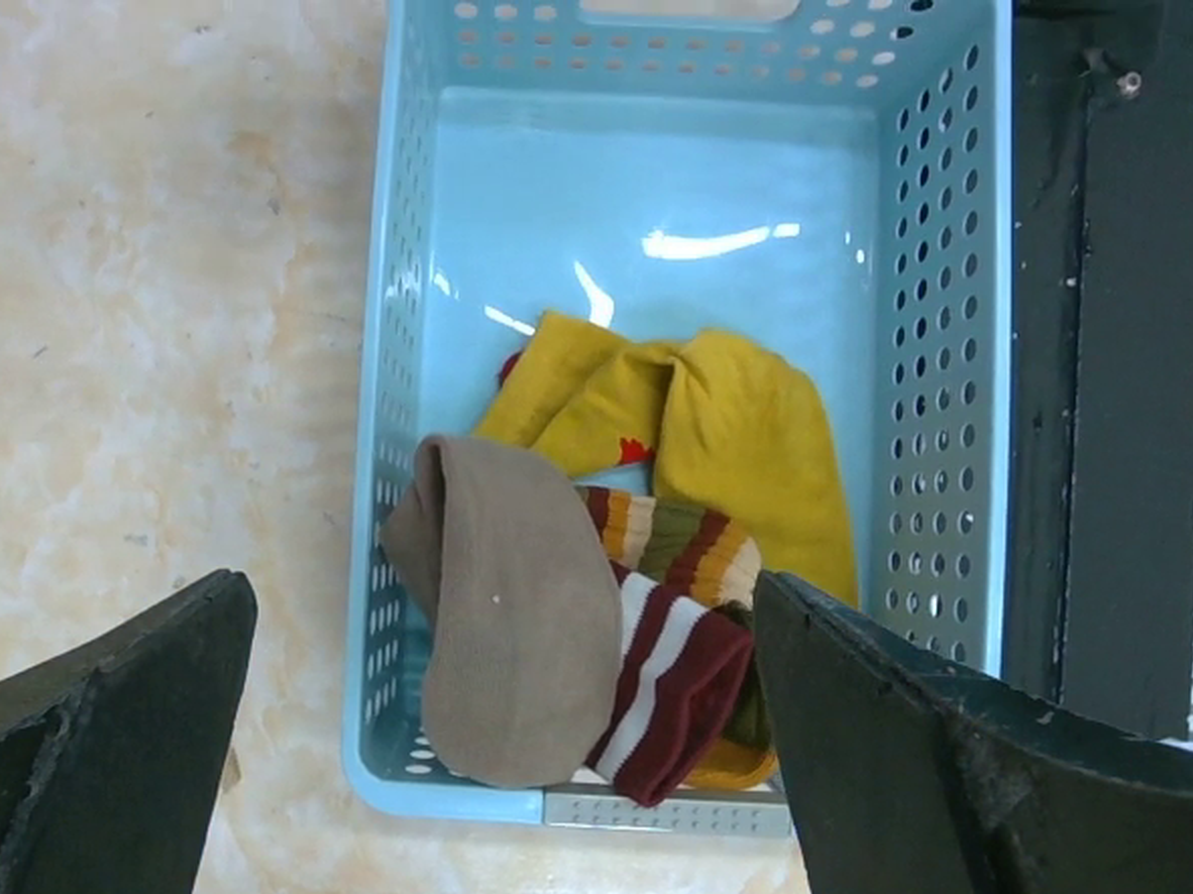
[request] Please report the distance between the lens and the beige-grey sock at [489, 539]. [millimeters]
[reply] 264 mm
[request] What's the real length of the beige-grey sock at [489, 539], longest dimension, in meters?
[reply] 0.112 m
